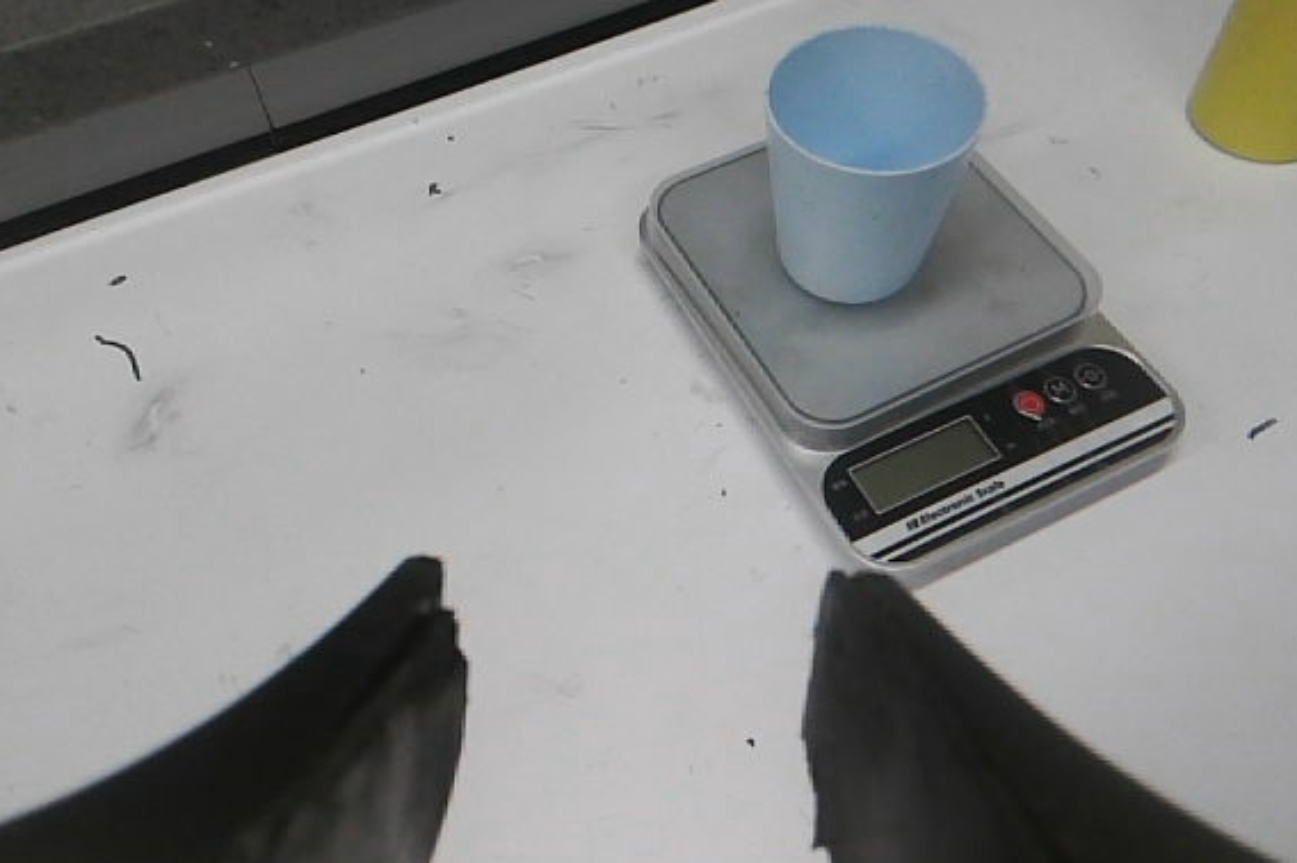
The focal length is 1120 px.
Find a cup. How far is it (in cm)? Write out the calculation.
Position in the image: (873, 115)
Edge pixels: (875, 26), (875, 300)
Size in pixels = 300 - 26 = 274 px
True size ≈ 10.0 cm
Depth = focal length × true size / size in pixels = 1120 × 10.0 / 274 = 40.9 cm
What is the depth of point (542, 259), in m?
0.510
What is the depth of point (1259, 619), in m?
0.397
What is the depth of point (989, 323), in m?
0.433
